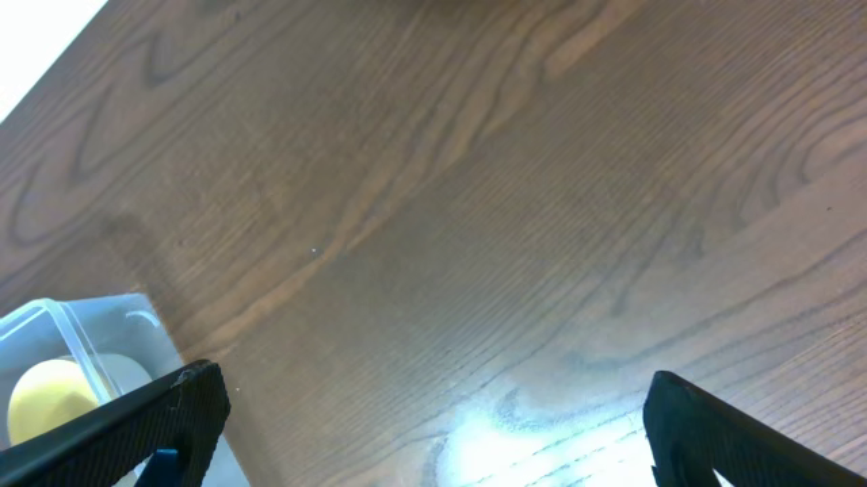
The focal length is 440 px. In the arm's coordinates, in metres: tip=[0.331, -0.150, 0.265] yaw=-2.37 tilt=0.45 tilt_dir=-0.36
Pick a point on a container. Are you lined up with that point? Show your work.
Container: at (103, 332)
Where the gripper would land: (498, 275)
Gap right in the picture ≈ -0.340 m
Gap up in the picture ≈ -0.054 m
Picture right, in the arm's axes = (cos(yaw), sin(yaw)) = (cos(-2.37), sin(-2.37)) = (-0.717, -0.697)
Picture up, in the arm's axes = (-sin(yaw), cos(yaw)) = (0.697, -0.717)
Move = gap right * picture right + gap up * picture up = -0.340 * (-0.717, -0.697) + (-0.054) * (0.697, -0.717) = (0.206, 0.276) m
New position = tip + move = (0.331, -0.150) + (0.206, 0.276) = (0.537, 0.126) m
Distance to move = sqrt(0.206^2 + 0.276^2) = 0.344 m
Lined up (within 0.02 m)? 0.344 >= 0.02, so no
